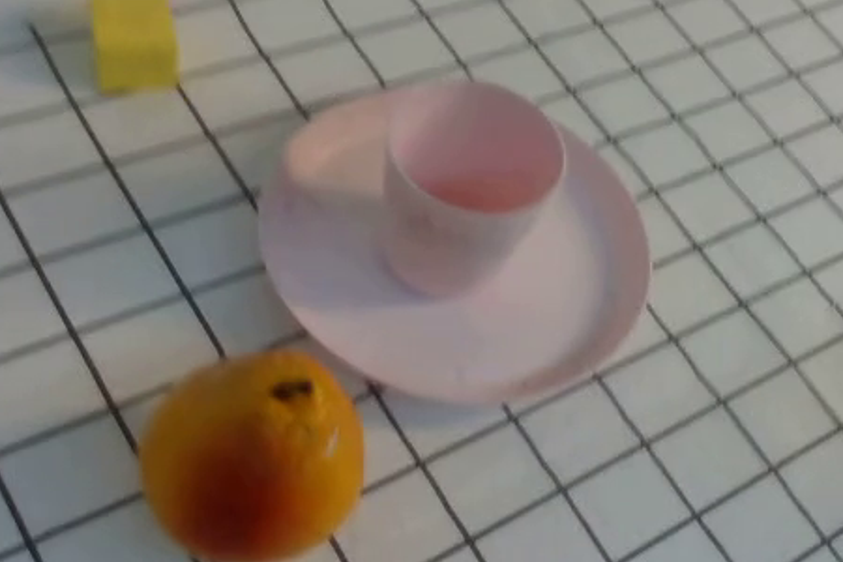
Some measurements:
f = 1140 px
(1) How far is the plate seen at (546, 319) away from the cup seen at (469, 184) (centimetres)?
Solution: 7 centimetres
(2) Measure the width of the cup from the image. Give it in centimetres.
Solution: 7 centimetres
